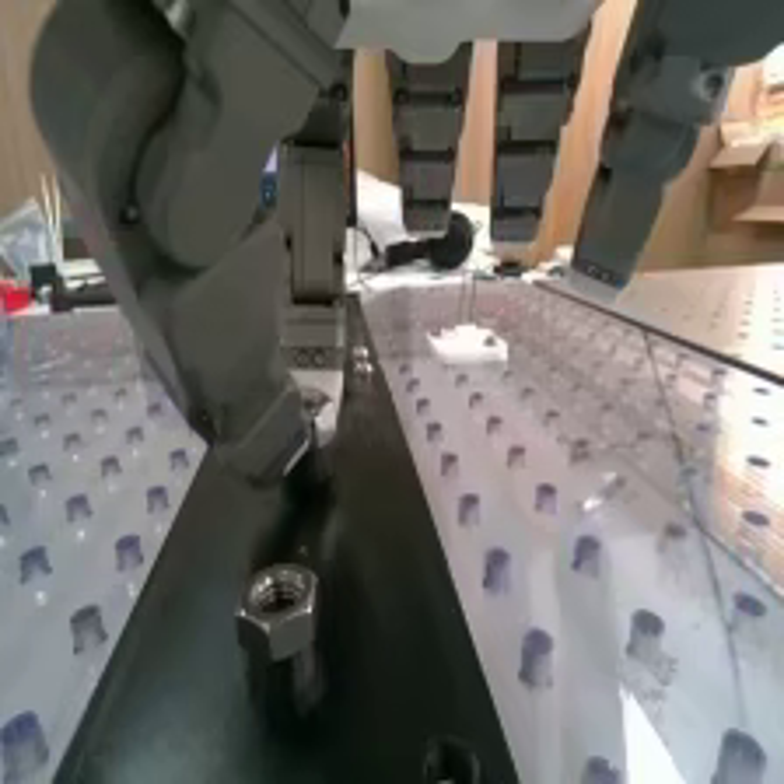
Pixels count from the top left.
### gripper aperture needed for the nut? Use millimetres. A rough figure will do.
12 millimetres

